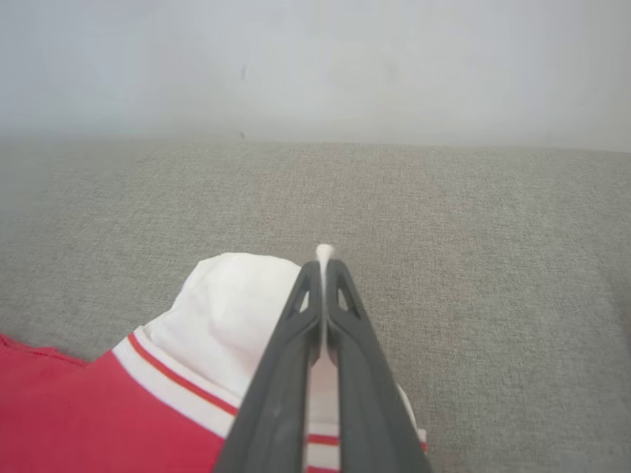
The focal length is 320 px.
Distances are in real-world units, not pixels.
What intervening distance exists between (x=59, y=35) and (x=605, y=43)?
621mm

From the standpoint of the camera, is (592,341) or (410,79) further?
(410,79)

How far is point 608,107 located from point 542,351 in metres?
0.373

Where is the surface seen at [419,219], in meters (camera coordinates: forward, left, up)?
(0.231, -0.076, 0.013)

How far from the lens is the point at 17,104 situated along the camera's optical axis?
1.630 feet

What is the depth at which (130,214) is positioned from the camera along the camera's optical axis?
0.256 meters

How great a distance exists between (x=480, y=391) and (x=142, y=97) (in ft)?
1.694

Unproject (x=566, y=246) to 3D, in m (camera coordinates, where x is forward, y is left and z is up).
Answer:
(0.206, -0.170, -0.006)

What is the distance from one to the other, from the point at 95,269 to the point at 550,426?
28.1 centimetres

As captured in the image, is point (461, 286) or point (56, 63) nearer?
point (461, 286)

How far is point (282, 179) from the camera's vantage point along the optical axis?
0.275m

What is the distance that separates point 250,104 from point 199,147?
155mm

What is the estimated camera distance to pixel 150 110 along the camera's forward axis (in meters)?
0.476

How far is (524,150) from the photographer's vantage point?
0.291m

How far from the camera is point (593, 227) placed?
8.51 inches

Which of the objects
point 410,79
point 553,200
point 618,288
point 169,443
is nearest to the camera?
point 169,443

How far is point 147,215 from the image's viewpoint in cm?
25.4

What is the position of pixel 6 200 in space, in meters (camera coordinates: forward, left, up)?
(0.280, 0.259, 0.031)

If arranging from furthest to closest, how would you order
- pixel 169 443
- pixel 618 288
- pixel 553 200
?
pixel 553 200 → pixel 618 288 → pixel 169 443

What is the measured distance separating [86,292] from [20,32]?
1.360 feet

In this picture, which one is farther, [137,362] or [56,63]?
[56,63]

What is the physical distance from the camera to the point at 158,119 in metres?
0.484

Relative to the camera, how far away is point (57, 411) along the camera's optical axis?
0.162 m
